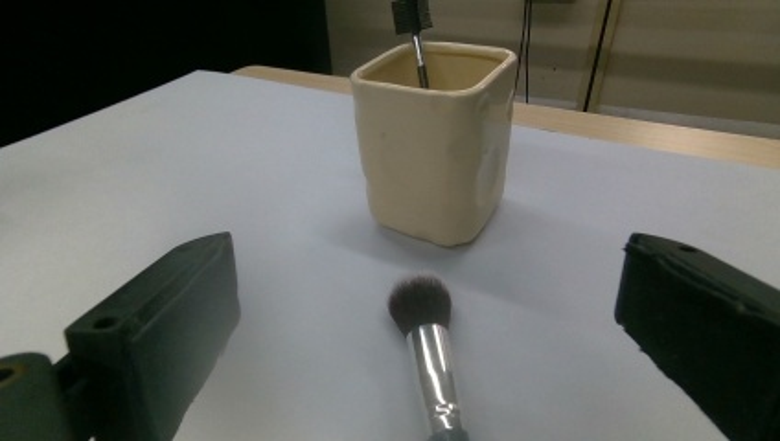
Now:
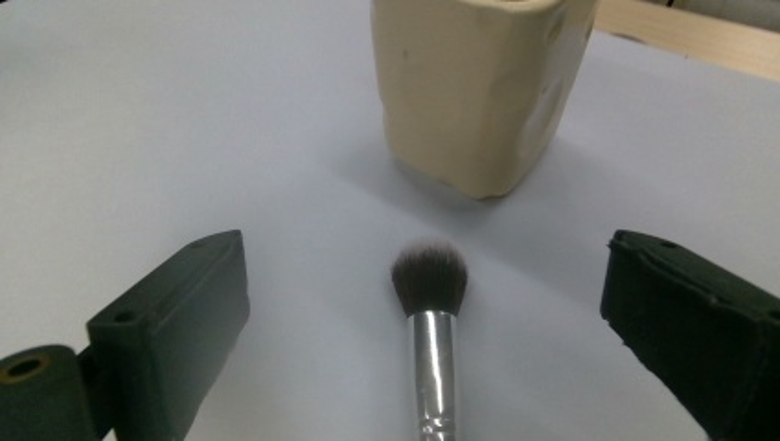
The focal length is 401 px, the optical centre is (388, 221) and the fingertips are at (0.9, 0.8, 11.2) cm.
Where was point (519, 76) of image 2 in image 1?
[466, 139]
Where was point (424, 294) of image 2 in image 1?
[418, 311]
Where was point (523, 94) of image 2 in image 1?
[471, 153]
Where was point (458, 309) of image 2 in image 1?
[448, 326]
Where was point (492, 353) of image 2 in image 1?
[481, 359]
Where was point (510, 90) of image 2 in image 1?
[461, 151]
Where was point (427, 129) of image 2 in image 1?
[404, 191]
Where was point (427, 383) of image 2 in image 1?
[430, 380]
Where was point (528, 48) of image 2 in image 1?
[469, 120]
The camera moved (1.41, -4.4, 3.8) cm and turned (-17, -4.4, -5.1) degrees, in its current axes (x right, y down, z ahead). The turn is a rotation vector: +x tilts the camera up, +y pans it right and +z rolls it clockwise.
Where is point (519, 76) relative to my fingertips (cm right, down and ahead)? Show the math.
In image 1: (466, 139)
Lens distortion: small
Corrected for the turn = (466, 139) rotated by (17, 4.4, 5.1) degrees = (523, 10)
Parallax in y = 10 - 76 = -66 px
Pixels from centre = 10 - 221 = -211 px
Depth = (focal length * move down - pixels from centre * move ahead) / parallax = (401 * (-4.4) - (-211) * 3.8) / (-66) = (-1764.4 - (-801.8)) / (-66) = -962.6 / (-66) = 14.6 cm
Right of the camera = (x - centre x) * depth / focal length = (519 - 388) * 14.6 / 401 = 4.8 cm
Down from the camera = (y - centre y) * depth / focal length = (76 - 221) * 14.6 / 401 = -5.3 cm
Offset = (right, down, depth) - fingertips = (4.8, -5.3, 14.6) - (0.9, 0.8, 11.2) = (3.9, -6.1, 3.4) cm
Between the fingers? no
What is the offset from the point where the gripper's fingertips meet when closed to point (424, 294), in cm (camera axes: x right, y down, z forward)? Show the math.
In image 1: (418, 311)
Lens distortion: small
Corrected for the turn = (418, 311) rotated by (17, 4.4, 5.1) degrees = (446, 194)
Parallax in y = 194 - 294 = -100 px
Pixels from centre = 194 - 221 = -27 px
Depth = (focal length * move down - pixels from centre * move ahead) / parallax = (401 * (-4.4) - (-27) * 3.8) / (-100) = (-1764.4 - (-102.6)) / (-100) = -1661.8 / (-100) = 16.6 cm
Right of the camera = (x - centre x) * depth / focal length = (424 - 388) * 16.6 / 401 = 1.5 cm
Down from the camera = (y - centre y) * depth / focal length = (294 - 221) * 16.6 / 401 = 3.0 cm
Offset = (right, down, depth) - fingertips = (1.5, 3.0, 16.6) - (0.9, 0.8, 11.2) = (0.6, 2.2, 5.4) cm
Between the fingers? no
